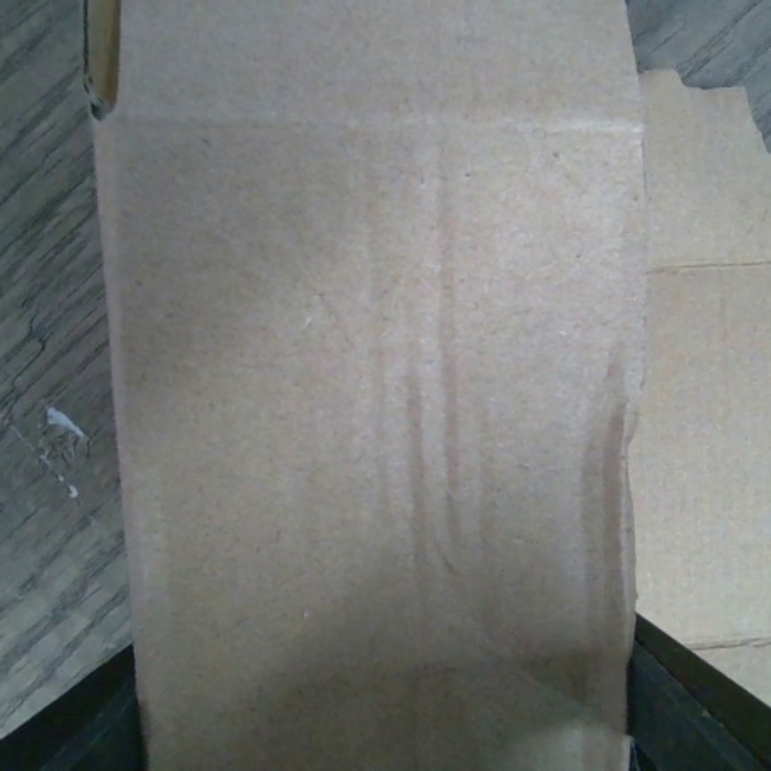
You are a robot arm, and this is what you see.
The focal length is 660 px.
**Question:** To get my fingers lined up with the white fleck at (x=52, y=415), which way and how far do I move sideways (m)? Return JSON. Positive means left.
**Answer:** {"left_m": 0.088}

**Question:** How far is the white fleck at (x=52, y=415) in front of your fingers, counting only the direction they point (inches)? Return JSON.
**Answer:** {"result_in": 3.1}

